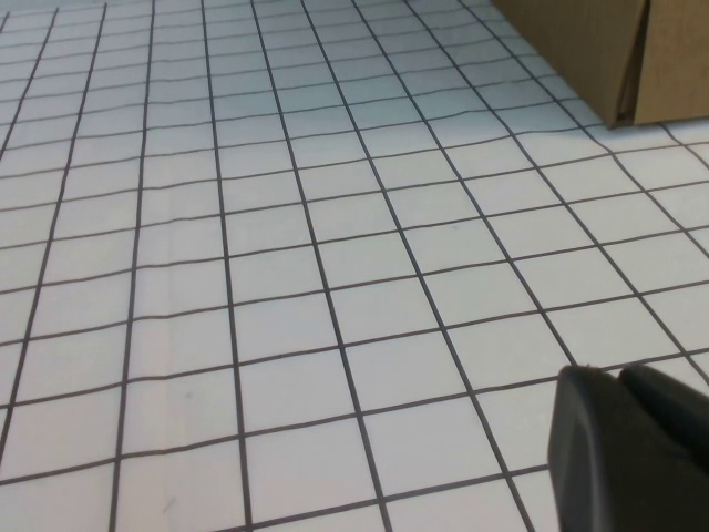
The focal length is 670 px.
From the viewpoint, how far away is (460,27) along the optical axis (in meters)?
0.563

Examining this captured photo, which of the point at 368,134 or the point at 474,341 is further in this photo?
the point at 368,134

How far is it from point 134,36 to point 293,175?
0.271m

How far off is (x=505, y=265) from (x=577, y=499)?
24.3cm

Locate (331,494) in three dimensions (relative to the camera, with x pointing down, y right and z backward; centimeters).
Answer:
(7.9, -0.6, -24.3)

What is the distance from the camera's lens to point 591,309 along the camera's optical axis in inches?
12.14

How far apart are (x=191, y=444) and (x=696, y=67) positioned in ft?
1.151

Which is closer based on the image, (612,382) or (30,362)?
(612,382)

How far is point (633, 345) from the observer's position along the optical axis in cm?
29.2

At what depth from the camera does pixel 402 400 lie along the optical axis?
27.4 cm

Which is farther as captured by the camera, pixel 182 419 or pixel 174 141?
pixel 174 141

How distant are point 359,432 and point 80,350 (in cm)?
13.3

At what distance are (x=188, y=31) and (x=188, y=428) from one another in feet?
1.380

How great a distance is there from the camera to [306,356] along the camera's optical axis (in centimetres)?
29.3

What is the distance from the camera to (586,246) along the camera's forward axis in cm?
34.2

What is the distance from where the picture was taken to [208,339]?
0.996 feet

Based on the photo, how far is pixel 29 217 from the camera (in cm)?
38.1

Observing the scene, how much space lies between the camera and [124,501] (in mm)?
244

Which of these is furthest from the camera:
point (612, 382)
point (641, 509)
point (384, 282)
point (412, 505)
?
point (384, 282)

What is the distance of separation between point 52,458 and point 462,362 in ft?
0.550

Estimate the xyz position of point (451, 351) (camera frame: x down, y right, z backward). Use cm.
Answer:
(3.4, 4.5, -29.2)

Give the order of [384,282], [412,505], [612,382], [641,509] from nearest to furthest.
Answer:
[641,509], [612,382], [412,505], [384,282]

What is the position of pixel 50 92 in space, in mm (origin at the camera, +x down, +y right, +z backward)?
(-135, -219, -500)
